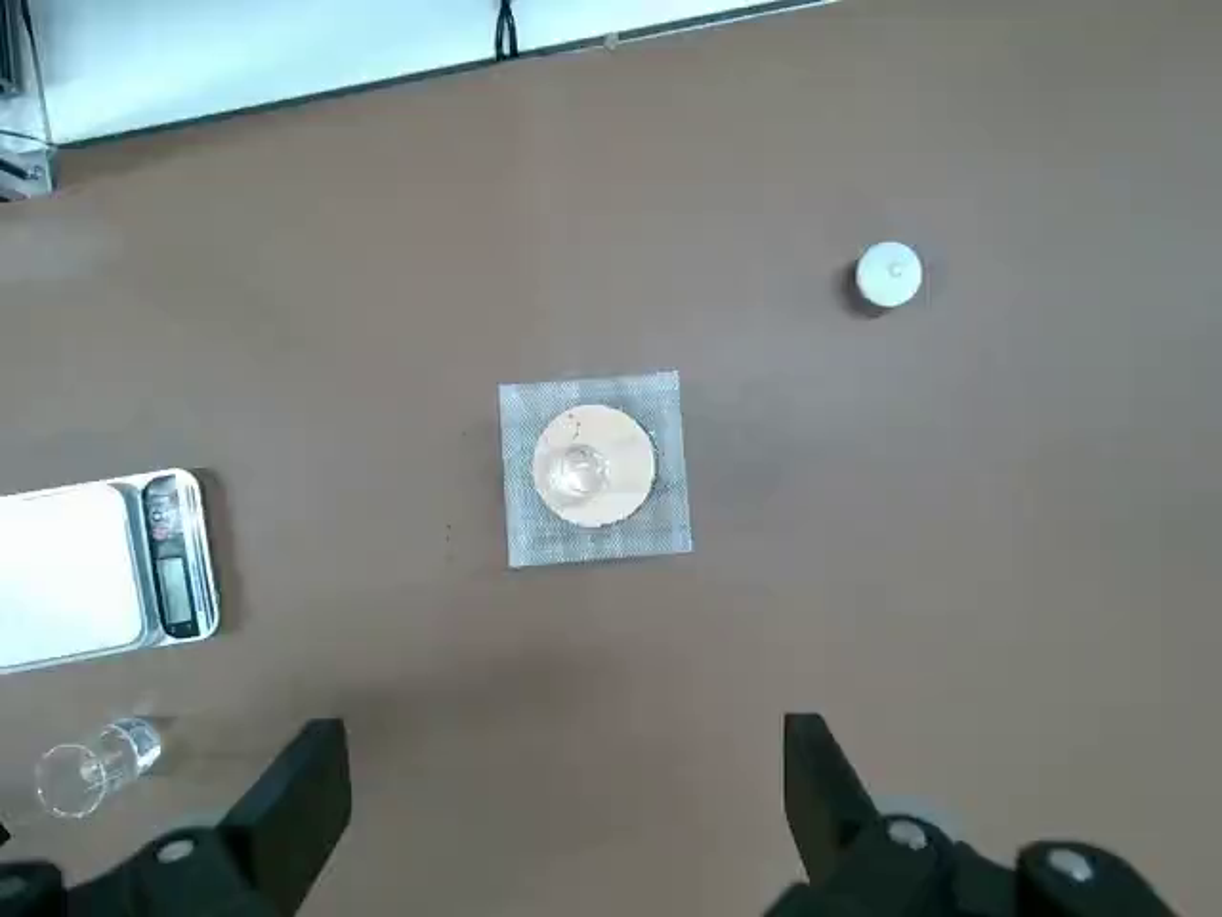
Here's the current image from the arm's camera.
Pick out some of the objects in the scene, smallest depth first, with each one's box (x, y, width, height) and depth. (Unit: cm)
round white disc: [533, 405, 124, 122]; 50.2 cm
round white disc: [855, 241, 67, 67]; 58.9 cm
silver digital scale: [0, 468, 218, 206]; 61.5 cm

